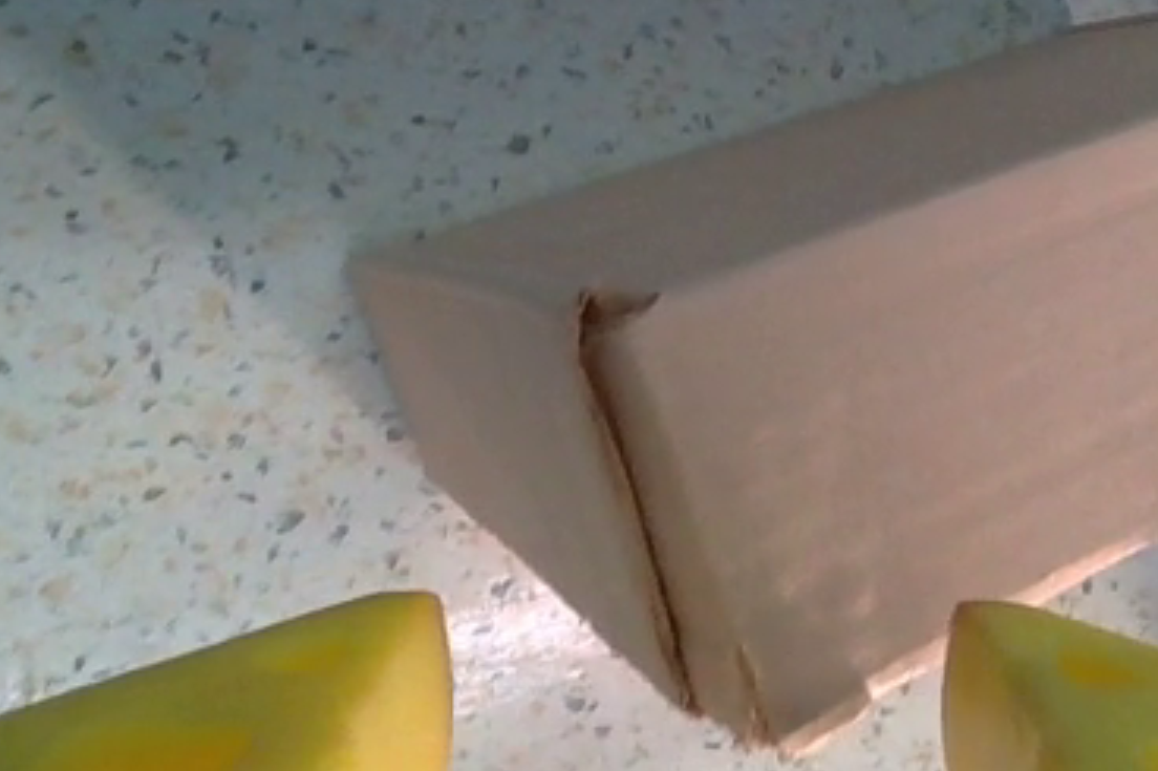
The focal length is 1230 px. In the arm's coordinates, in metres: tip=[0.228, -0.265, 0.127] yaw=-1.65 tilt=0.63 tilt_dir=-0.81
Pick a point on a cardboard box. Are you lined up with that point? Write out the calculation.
Cardboard box: pixel (914, 350)
Spot straight below the gripper: (586, 578)
Gap right in the image ~ 0.027 m
Gap up in the image ~ 0.022 m
Image right, in the arm's axes = (cos(yaw), sin(yaw)) = (cos(-1.65), sin(-1.65)) = (-0.079, -0.997)
Image up, in the arm's axes = (-sin(yaw), cos(yaw)) = (0.997, -0.079)
Move = gap right * image right + gap up * image up = 0.027 * (-0.079, -0.997) + 0.022 * (0.997, -0.079) = (0.020, -0.029) m
Goal = tip + move = (0.228, -0.265) + (0.020, -0.029) = (0.248, -0.294) m
Length of the move = sqrt(0.020**2 + (-0.029)**2) = 0.035 m
Lined up (within 0.02 m)? 0.035 >= 0.02, so no
